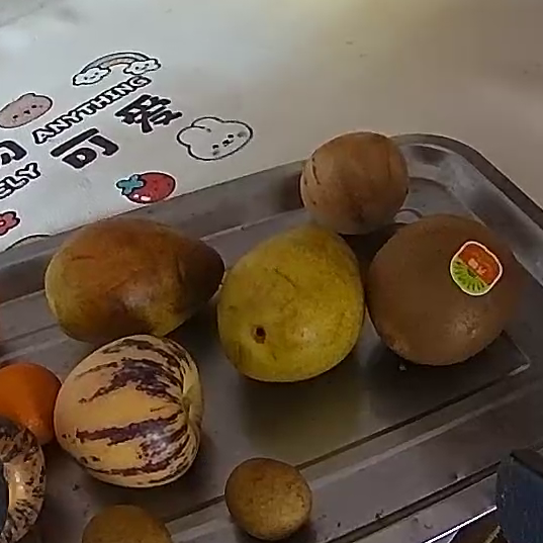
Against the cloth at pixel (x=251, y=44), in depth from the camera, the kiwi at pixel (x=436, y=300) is closer.
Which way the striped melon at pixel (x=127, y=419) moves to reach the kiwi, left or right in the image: right.
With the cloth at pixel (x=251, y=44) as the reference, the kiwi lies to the right in the picture.
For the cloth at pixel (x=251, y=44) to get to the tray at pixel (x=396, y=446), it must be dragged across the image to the right.
